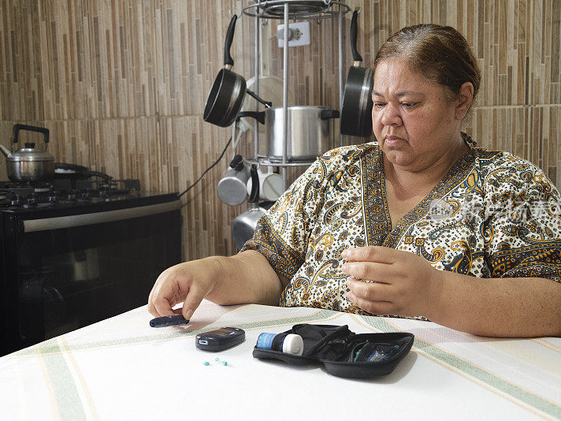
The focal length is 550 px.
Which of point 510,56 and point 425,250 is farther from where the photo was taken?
point 510,56

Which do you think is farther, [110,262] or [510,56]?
[110,262]

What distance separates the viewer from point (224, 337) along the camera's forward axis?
0.83 m

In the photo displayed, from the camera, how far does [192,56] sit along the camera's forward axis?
8.13 feet

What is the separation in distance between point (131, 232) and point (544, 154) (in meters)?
1.62

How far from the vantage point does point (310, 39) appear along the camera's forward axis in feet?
7.19

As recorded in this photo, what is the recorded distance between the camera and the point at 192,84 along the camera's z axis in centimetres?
251

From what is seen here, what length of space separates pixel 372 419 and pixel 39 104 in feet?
9.23

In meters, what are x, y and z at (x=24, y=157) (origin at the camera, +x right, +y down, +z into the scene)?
(-1.12, -0.23, 2.44)

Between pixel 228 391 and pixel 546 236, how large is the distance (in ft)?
2.25

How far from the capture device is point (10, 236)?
6.42 ft

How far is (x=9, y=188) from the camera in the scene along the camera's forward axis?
2.41m

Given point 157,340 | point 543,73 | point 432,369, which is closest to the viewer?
point 432,369

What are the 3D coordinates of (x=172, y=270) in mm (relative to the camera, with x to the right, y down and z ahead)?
(-204, 113, 1039)

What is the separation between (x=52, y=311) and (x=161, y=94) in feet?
3.62

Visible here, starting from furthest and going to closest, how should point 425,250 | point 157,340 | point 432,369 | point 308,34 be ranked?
point 308,34
point 425,250
point 157,340
point 432,369

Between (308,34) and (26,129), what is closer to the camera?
(308,34)

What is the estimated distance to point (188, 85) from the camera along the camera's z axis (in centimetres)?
251

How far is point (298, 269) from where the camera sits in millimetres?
1305

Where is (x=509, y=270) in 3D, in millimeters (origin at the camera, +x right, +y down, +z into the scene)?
(435, 115, 1041)

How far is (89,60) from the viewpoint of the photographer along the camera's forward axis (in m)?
2.77

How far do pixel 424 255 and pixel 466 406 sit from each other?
0.51 m

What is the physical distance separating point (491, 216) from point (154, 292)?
0.68 metres
